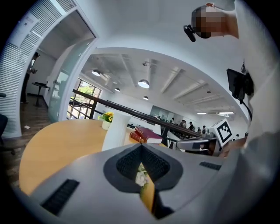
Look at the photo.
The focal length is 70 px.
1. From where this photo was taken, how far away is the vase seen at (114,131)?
23.4cm.
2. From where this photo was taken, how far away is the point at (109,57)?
289.2cm.
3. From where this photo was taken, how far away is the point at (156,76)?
399.2cm.
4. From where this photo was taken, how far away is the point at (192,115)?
553.4cm.
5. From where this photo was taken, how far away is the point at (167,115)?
584.0cm.
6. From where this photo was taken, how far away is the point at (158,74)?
370.5cm.
